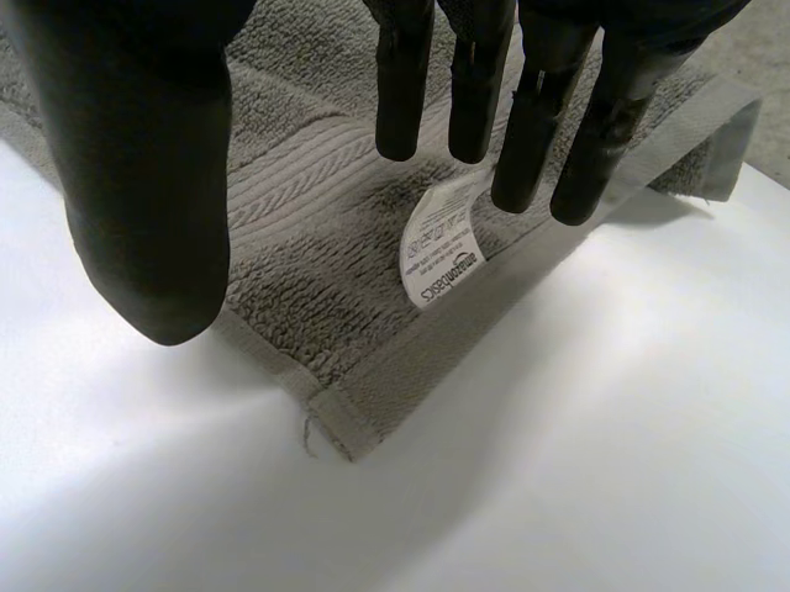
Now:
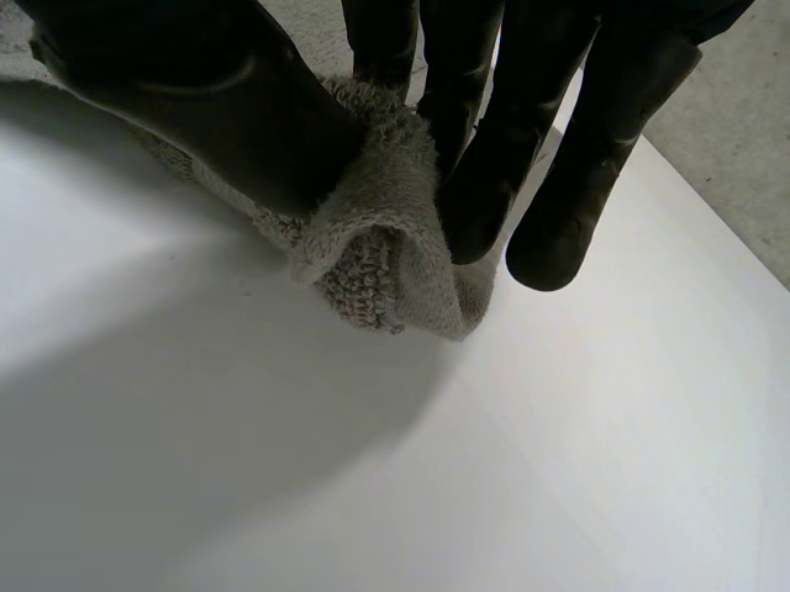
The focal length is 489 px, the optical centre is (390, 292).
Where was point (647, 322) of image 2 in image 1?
out of view
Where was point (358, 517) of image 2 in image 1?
out of view
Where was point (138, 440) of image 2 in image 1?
out of view
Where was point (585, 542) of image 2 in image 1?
out of view
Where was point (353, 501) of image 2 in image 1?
out of view
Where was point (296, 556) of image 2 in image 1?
out of view
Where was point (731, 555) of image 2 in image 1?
out of view
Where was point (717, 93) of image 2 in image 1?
out of view
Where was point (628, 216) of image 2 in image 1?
out of view
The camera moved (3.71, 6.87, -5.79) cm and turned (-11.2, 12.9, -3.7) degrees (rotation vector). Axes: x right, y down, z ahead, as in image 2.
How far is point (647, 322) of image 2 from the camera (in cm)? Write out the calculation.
In image 1: out of view, so can't triangulate
Estimated depth ≈ 30.5 cm
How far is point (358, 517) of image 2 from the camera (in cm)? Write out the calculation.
In image 1: out of view, so can't triangulate
Estimated depth ≈ 14.2 cm
